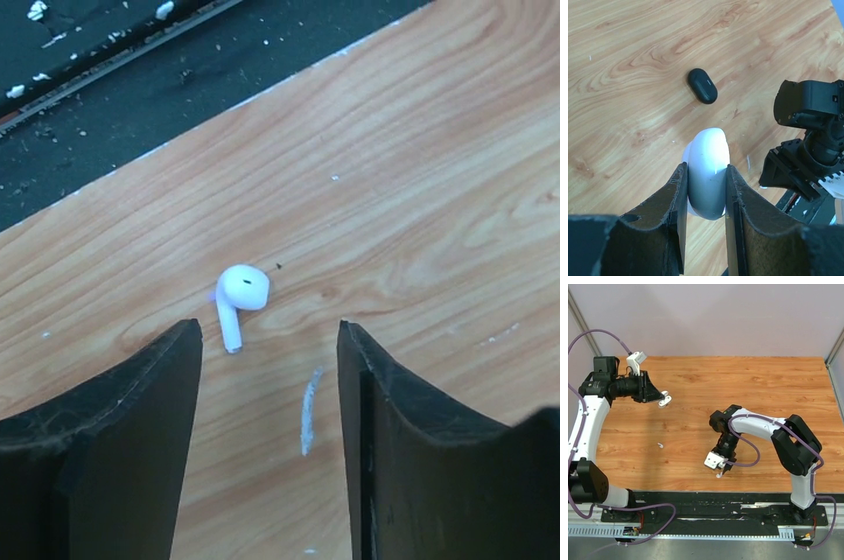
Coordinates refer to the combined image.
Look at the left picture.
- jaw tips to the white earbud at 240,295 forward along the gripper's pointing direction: 1 inch.
